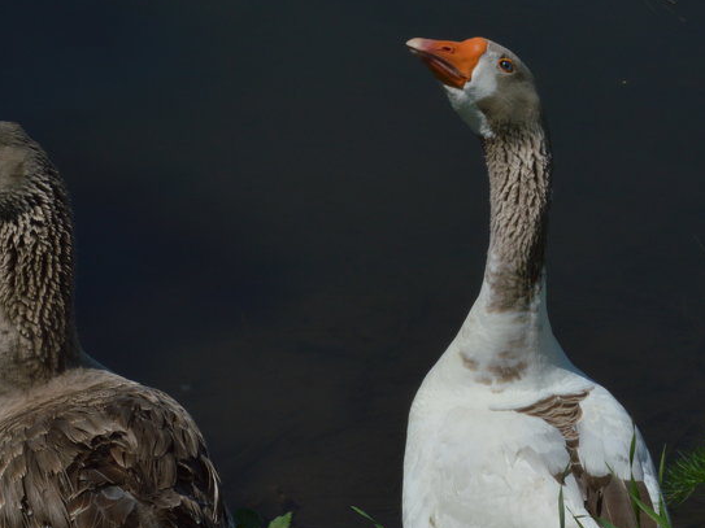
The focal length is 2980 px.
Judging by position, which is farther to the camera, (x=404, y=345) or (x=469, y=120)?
(x=404, y=345)

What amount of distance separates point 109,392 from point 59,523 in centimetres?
155

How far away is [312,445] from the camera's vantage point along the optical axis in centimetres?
1183

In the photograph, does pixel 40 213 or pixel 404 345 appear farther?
pixel 404 345

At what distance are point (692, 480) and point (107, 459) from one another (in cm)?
170

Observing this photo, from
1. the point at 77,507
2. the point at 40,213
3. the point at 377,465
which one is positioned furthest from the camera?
the point at 377,465

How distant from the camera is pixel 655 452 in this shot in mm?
12098

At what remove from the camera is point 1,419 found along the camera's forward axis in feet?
31.1

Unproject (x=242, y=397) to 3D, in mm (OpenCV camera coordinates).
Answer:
(-450, 546, 12152)

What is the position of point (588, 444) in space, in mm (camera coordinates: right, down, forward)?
(701, 536, 8877)

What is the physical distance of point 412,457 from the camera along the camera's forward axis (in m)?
9.80

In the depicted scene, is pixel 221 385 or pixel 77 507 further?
pixel 221 385

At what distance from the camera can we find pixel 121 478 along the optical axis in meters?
7.95

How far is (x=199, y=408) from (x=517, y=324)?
2.46 meters

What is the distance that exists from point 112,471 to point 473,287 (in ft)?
18.2

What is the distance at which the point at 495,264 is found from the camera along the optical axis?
33.0 feet

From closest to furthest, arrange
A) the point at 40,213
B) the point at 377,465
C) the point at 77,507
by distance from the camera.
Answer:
the point at 77,507
the point at 40,213
the point at 377,465

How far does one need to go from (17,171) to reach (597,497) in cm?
240

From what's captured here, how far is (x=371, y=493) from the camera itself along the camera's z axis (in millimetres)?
11542

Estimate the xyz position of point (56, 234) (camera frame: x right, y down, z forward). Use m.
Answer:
(-0.98, -0.10, 9.90)

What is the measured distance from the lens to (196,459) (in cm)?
842

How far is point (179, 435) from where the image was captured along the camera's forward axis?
849 centimetres

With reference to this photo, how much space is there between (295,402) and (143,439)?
391cm
